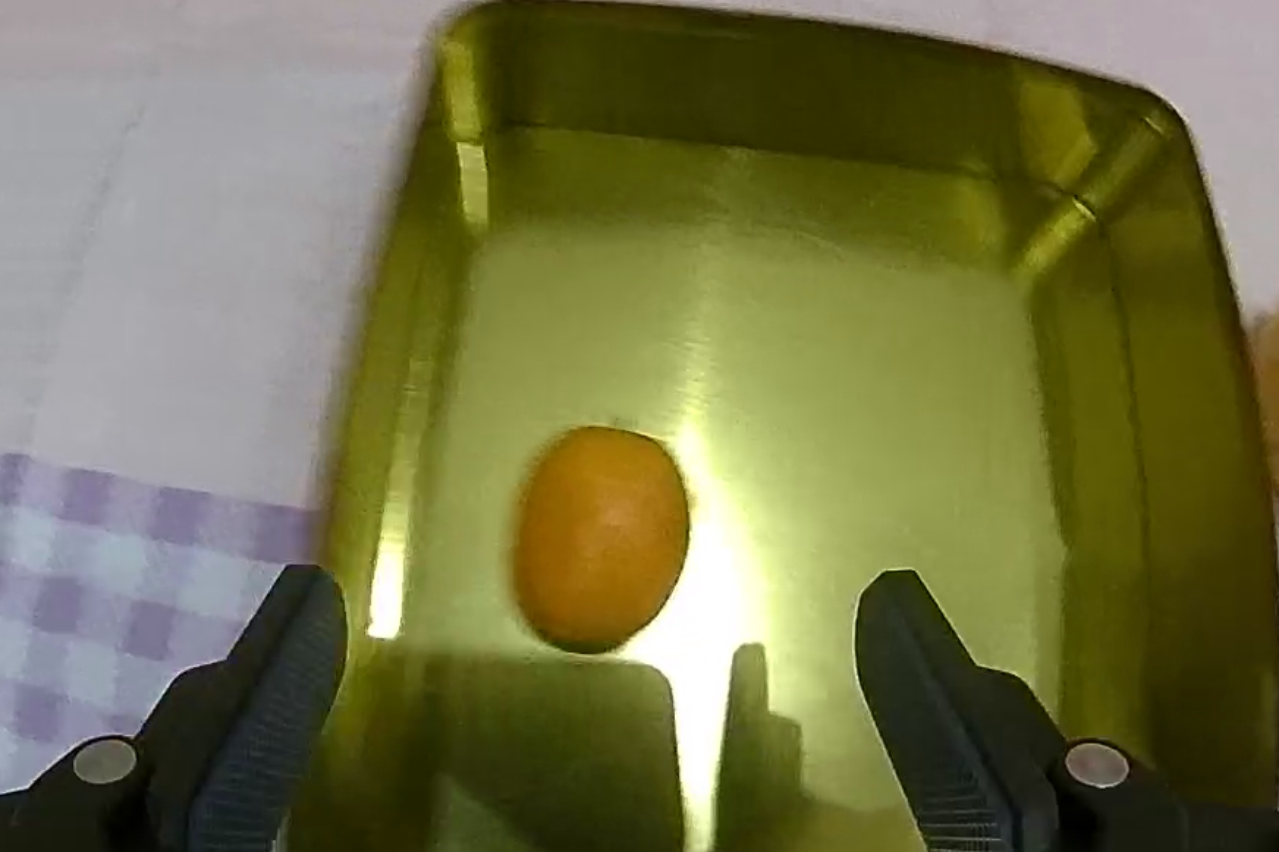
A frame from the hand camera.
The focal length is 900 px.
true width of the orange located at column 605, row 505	3.1 centimetres
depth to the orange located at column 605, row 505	15.9 centimetres
